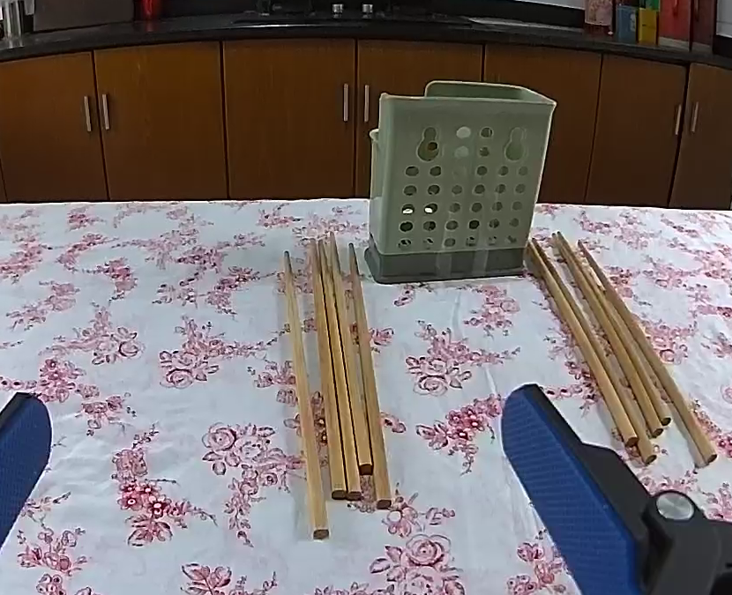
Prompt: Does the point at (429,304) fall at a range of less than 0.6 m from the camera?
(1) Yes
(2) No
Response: (1)

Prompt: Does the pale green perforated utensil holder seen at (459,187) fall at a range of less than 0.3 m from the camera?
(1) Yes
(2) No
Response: (2)

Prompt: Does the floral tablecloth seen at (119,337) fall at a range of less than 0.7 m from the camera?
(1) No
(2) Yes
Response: (2)

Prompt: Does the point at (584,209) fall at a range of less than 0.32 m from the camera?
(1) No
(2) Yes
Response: (1)

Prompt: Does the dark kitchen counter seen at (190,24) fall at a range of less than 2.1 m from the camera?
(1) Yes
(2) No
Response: (1)

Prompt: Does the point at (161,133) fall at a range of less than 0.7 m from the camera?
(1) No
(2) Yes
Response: (1)

